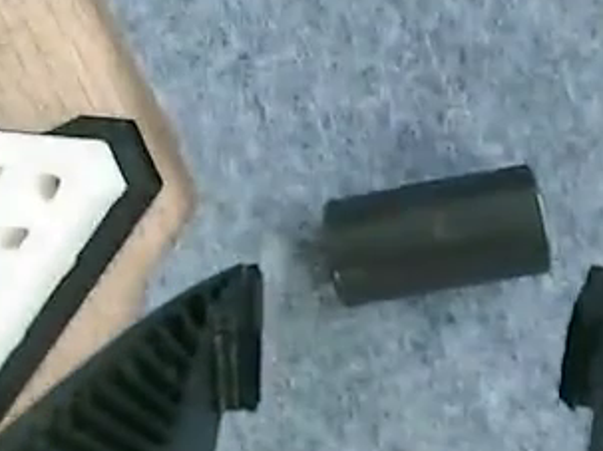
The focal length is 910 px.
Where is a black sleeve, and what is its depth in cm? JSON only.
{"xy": [438, 231], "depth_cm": 13.8}
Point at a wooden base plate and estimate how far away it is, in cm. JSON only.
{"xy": [72, 80], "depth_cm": 16.1}
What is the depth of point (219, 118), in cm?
15.5
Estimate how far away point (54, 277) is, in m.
0.148
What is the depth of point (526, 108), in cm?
15.1
